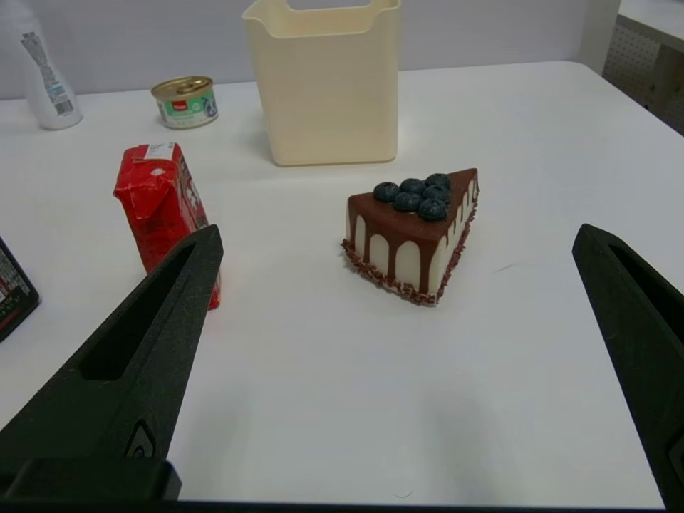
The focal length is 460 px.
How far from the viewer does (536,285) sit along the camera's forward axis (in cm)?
27.5

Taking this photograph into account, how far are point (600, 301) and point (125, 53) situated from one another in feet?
2.20

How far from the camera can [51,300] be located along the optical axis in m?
0.30

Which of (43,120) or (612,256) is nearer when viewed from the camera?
(612,256)

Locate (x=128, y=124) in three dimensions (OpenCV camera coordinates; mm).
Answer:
(-242, -150, 533)

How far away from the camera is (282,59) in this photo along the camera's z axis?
14.18 inches

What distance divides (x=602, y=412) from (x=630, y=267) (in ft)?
0.47

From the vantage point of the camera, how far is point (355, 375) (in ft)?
0.77

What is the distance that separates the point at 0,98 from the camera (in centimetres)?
64.4

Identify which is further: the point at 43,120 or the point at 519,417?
the point at 43,120

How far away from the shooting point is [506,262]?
29.4cm

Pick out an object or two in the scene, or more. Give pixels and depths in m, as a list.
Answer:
- box (325, 81): 0.371 m

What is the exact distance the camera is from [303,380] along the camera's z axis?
0.773ft

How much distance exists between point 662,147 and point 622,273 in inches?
15.53

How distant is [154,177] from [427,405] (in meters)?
0.17

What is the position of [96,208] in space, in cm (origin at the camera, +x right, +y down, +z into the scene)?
(-20.5, -4.0, 39.1)

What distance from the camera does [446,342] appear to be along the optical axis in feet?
0.81
